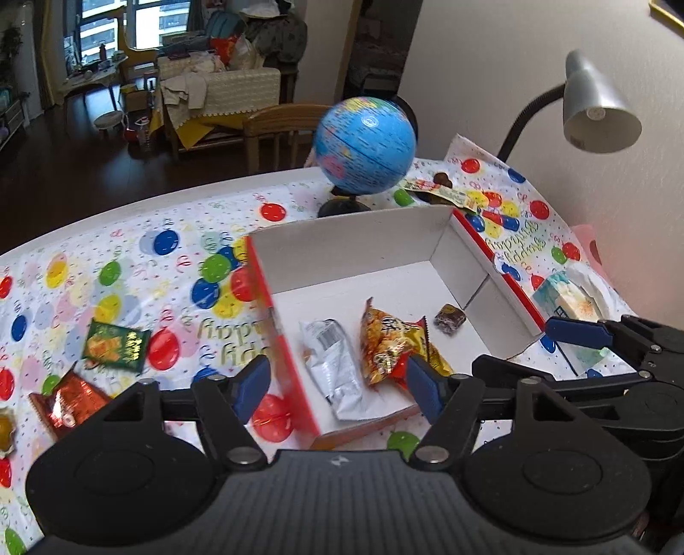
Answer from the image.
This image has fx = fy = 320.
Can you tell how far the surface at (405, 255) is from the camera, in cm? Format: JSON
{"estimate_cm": 45.6}
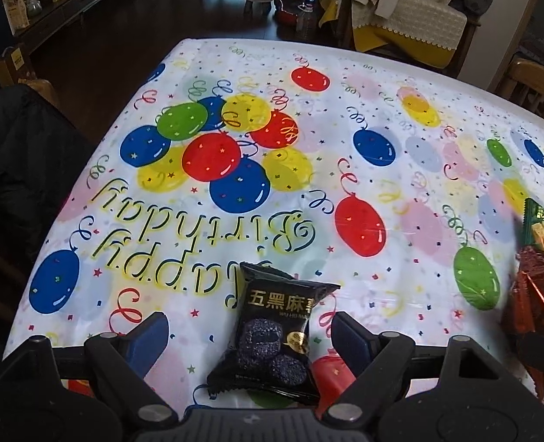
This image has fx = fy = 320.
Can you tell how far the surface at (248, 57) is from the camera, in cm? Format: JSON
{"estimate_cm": 34.0}
